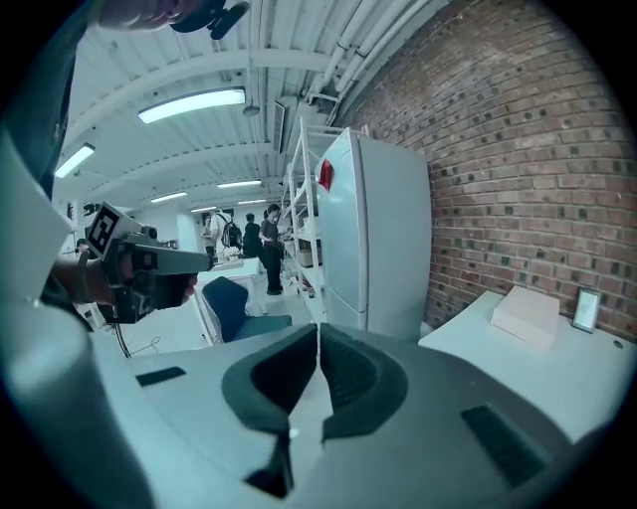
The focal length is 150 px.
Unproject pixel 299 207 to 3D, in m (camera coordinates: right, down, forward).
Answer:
(-0.249, -0.666, 2.090)

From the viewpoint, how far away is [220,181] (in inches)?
145.33

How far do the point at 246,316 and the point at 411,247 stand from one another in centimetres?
125.5

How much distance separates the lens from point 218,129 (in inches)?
69.69

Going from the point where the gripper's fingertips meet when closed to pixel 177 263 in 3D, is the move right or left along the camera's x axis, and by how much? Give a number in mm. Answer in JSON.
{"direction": "left", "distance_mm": 162}

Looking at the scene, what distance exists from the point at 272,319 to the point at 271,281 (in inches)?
60.20

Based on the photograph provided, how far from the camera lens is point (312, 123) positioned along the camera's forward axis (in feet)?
5.521

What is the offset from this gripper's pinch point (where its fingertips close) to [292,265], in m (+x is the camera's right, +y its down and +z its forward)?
(-0.479, 0.192, 2.855)

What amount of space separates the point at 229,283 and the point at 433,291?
1.441 meters

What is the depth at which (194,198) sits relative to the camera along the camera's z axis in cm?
353.4

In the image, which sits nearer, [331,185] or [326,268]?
[331,185]

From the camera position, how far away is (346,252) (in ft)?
2.364

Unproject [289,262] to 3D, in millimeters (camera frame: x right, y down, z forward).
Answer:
(-554, 188, 3005)

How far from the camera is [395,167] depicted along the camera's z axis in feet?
2.056

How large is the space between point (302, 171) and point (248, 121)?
1331mm

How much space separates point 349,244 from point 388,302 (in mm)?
378

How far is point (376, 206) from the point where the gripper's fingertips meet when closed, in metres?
0.634

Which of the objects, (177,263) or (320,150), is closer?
(177,263)

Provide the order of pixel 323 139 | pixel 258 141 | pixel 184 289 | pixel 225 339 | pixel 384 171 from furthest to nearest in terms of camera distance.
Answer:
pixel 258 141 > pixel 323 139 > pixel 225 339 > pixel 384 171 > pixel 184 289

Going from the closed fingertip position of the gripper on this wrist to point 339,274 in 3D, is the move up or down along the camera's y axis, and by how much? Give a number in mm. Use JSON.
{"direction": "down", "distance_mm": 67}

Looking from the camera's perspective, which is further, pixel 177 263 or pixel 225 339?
pixel 225 339

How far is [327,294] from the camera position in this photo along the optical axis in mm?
1090

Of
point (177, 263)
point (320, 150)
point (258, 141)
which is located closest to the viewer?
point (177, 263)

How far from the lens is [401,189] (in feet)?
2.140

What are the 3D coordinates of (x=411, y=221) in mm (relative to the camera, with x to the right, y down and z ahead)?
(495, -170, 698)

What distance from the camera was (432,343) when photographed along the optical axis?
0.347 metres

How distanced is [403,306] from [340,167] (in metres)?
0.821
